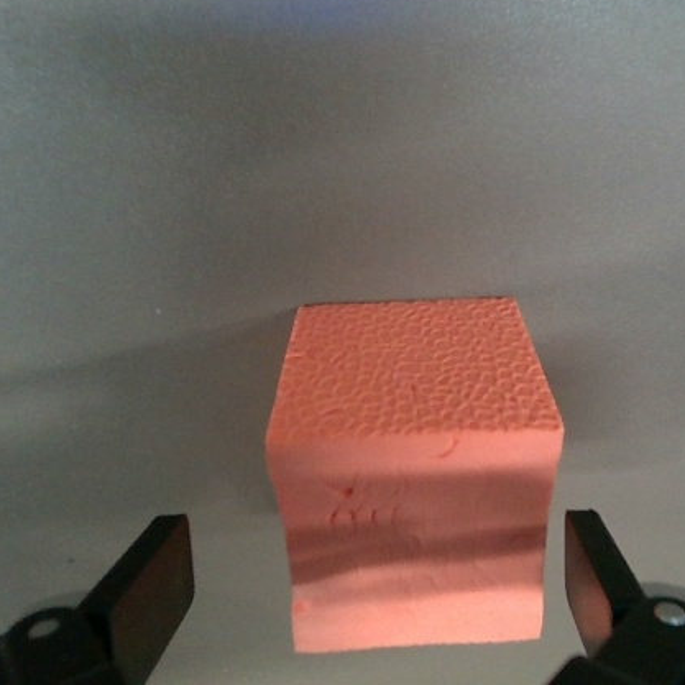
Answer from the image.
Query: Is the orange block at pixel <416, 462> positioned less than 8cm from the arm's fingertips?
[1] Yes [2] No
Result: [1] Yes
